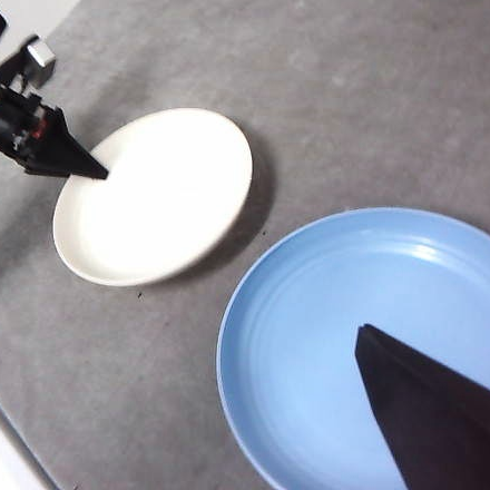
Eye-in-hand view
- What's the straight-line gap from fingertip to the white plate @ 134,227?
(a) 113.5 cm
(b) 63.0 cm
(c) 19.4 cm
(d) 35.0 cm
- (d)
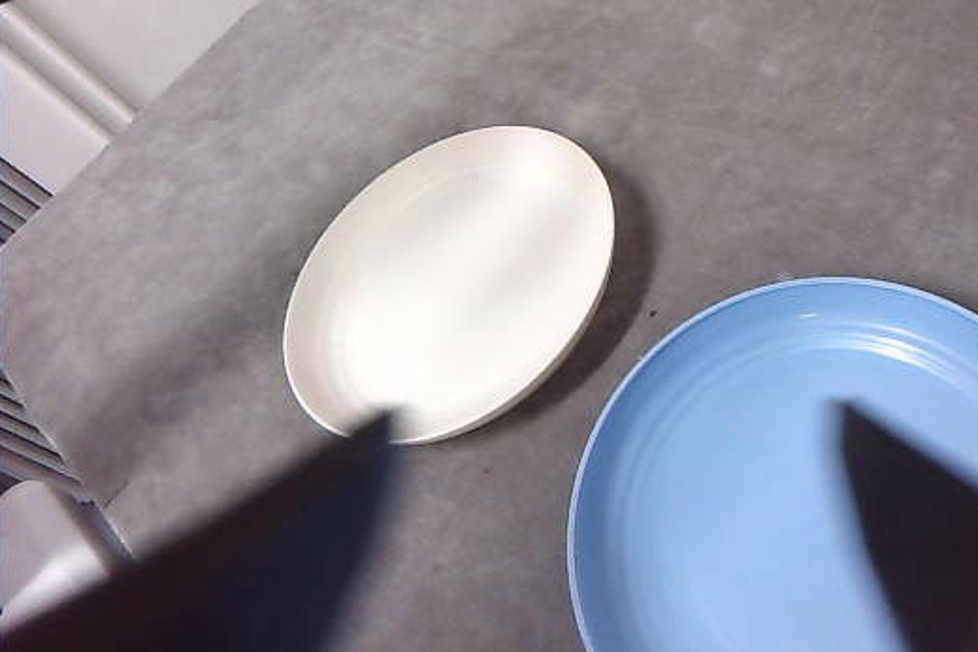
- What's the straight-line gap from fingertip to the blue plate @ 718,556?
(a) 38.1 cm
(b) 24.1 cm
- (b)
